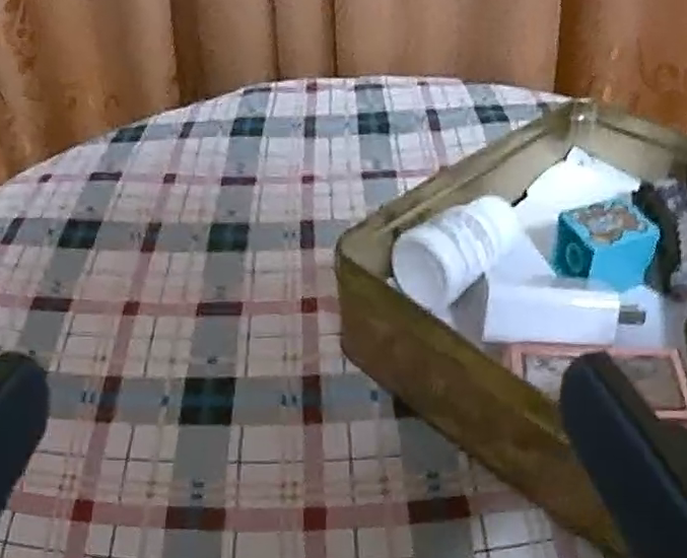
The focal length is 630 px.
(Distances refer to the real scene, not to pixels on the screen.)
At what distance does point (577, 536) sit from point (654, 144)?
0.714 ft

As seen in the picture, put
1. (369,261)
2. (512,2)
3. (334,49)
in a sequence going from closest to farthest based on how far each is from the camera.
(369,261) → (512,2) → (334,49)

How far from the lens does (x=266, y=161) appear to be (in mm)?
376

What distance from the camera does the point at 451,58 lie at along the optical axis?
0.485 meters

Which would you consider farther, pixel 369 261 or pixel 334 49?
pixel 334 49

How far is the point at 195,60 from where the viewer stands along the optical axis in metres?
0.501

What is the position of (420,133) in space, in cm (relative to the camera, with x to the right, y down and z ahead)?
(5.1, -9.4, 39.4)

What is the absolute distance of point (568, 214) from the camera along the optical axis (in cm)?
26.9

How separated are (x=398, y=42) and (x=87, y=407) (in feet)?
1.211

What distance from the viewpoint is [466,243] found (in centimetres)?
25.3

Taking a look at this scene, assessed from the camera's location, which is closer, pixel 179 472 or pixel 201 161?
pixel 179 472

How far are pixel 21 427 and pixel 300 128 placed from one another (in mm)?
335

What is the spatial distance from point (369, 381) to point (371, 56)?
31.4 centimetres

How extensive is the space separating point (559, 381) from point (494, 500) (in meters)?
0.048

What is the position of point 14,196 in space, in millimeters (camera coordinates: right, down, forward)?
(-201, -46, 341)

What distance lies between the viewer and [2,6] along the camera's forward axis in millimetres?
414

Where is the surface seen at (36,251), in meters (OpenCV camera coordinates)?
(-0.165, -0.011, 0.305)

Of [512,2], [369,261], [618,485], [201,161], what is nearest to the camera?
[618,485]

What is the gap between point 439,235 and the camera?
0.827 feet

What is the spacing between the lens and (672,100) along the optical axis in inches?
23.58

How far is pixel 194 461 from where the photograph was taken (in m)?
0.224

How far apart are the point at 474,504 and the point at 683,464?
142 millimetres

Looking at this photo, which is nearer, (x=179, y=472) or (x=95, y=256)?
(x=179, y=472)
